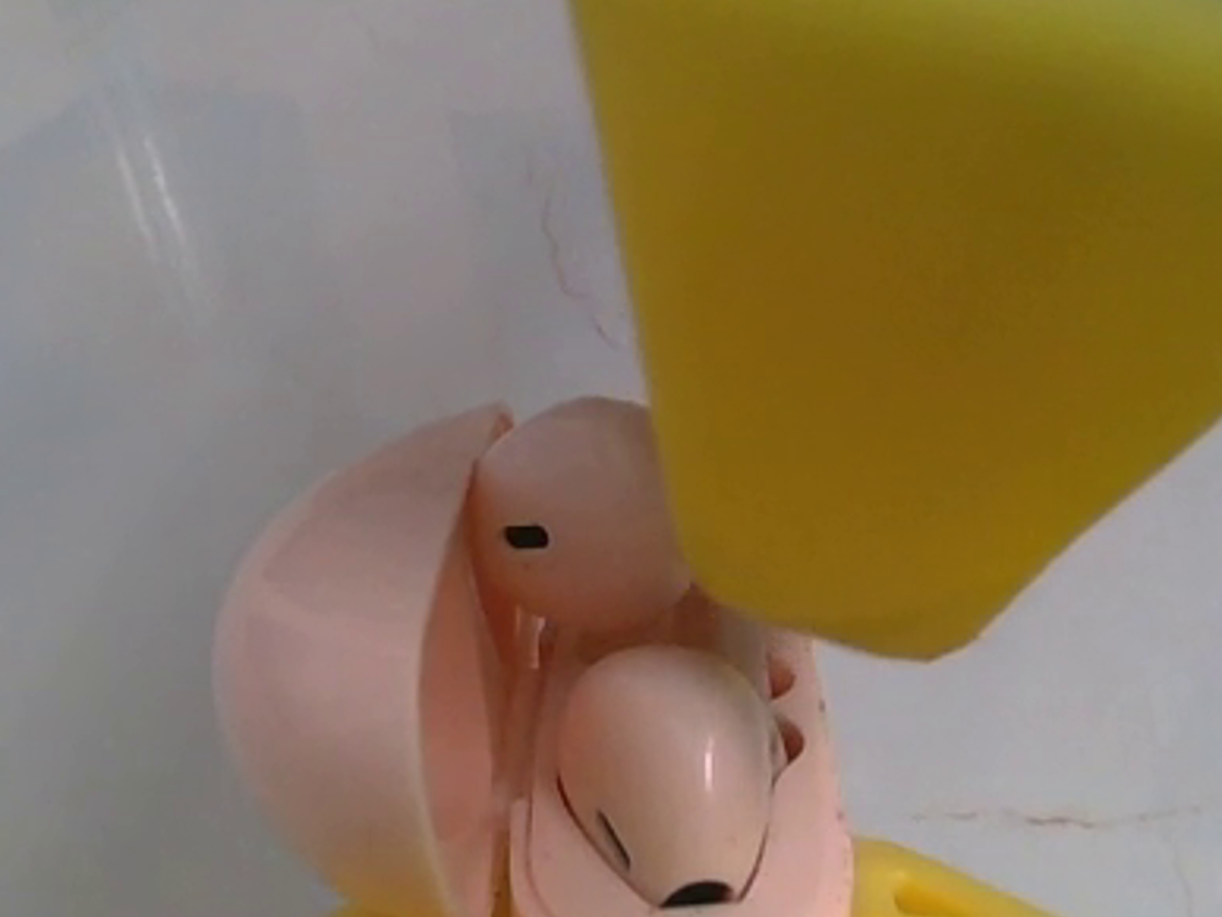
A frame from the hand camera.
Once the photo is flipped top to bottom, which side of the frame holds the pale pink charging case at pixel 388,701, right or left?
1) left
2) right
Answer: 1
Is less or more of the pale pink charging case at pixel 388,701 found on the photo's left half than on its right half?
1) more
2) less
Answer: 1
